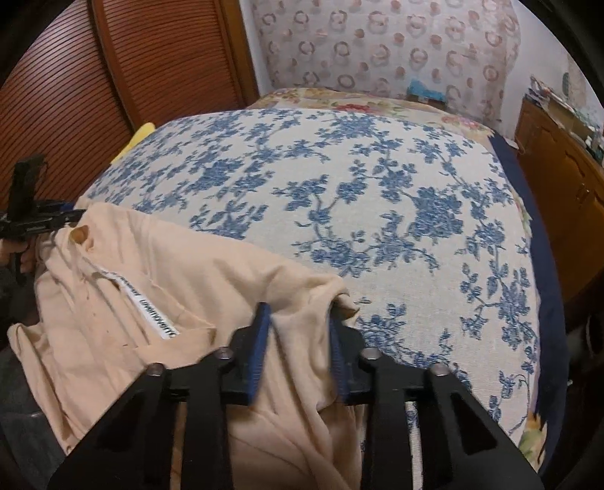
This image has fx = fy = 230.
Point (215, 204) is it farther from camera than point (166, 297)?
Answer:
yes
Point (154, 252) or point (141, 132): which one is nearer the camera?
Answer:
Point (154, 252) is the nearer one.
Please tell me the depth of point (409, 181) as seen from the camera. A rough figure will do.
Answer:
That's 0.19m.
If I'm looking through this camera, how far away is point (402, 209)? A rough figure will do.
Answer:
Roughly 0.17m.
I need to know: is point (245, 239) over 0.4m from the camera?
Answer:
no
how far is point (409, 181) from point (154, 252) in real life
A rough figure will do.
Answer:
It comes to 0.23m.
